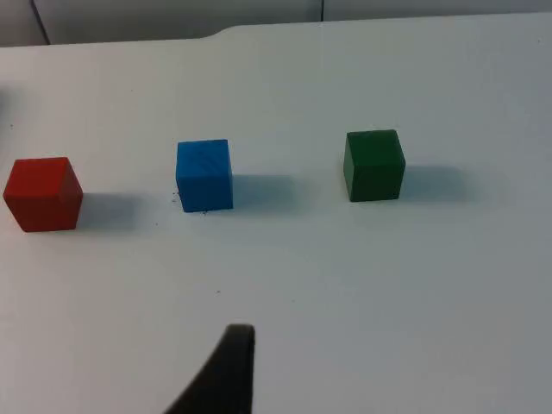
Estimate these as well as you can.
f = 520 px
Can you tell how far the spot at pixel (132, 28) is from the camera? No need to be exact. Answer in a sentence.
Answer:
By my estimate, the spot at pixel (132, 28) is 77 cm from the camera.
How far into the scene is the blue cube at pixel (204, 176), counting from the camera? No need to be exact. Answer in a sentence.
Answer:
The blue cube at pixel (204, 176) lies at roughly 48 cm from the camera.
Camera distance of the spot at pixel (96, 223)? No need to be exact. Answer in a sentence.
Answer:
The estimated depth of the spot at pixel (96, 223) from the camera is 51 cm.
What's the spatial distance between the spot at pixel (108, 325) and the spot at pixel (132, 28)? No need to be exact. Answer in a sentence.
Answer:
The straight-line distance between the spot at pixel (108, 325) and the spot at pixel (132, 28) is 50 cm.
